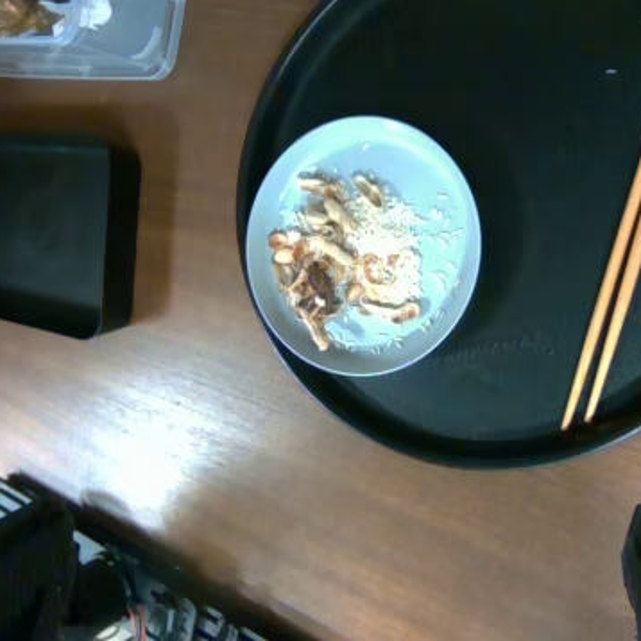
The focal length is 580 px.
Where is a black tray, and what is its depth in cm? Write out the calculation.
Position in the image: (33, 230)
Opposite edges: (26, 325), (37, 135)
Size in pixels = √((37 - 26)² + (325 - 135)²) = 190 px
True size ≈ 19.6 cm
Distance = focal length × true size / size in pixels = 580 × 19.6 / 190 = 59.8 cm
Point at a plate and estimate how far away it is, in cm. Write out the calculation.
Position in the image: (432, 210)
Opposite edges: (362, 117), (362, 376)
Size in pixels = 376 - 117 = 259 px
True size ≈ 18.8 cm
Distance = focal length × true size / size in pixels = 580 × 18.8 / 259 = 42.1 cm
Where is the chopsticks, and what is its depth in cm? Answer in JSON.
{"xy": [638, 230], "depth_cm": 35.8}
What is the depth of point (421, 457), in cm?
41.5
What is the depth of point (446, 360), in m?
0.418
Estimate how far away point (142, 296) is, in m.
0.550
